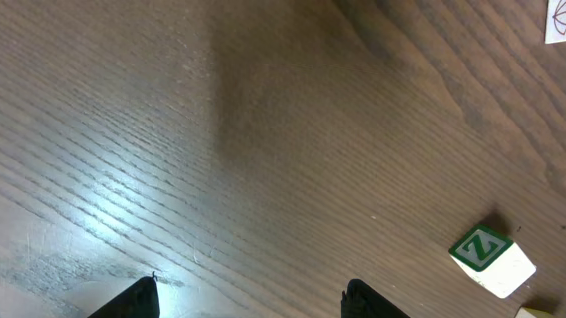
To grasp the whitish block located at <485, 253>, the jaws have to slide right.
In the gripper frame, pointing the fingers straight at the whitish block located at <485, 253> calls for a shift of 155 millimeters to the right and 64 millimeters down.
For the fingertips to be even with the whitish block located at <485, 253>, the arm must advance 99 millimeters.
